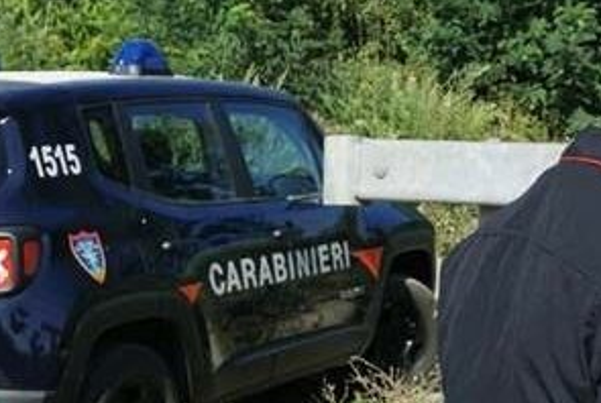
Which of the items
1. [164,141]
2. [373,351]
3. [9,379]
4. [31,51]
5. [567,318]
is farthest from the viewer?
[31,51]

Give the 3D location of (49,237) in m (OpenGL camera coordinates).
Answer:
(-0.90, -0.13, -5.25)

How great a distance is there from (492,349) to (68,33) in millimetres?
13525

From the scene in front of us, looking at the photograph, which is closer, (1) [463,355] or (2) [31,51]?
(1) [463,355]

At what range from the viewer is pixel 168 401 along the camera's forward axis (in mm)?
5786

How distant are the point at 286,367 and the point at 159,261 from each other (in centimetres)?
106

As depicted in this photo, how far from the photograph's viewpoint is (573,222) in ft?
6.44

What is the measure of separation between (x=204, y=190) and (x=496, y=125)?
6.94m

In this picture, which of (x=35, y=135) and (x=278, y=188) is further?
(x=278, y=188)

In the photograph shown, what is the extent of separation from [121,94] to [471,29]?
7.93 metres

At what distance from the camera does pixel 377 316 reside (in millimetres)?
7181

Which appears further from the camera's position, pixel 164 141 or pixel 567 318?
pixel 164 141

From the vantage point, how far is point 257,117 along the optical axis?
22.2ft

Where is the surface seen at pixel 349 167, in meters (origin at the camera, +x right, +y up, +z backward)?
(0.13, 0.09, -3.83)

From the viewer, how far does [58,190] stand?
540 centimetres

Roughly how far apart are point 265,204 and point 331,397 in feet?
2.98

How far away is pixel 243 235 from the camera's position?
624 centimetres

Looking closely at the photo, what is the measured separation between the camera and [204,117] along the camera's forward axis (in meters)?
6.41

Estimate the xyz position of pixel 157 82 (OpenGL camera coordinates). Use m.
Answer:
(-0.61, 0.51, -6.26)

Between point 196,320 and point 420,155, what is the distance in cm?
243

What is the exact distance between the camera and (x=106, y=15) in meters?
15.1

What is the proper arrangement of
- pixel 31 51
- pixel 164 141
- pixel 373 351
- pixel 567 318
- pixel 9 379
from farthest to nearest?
pixel 31 51
pixel 373 351
pixel 164 141
pixel 9 379
pixel 567 318

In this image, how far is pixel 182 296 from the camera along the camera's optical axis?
5817mm
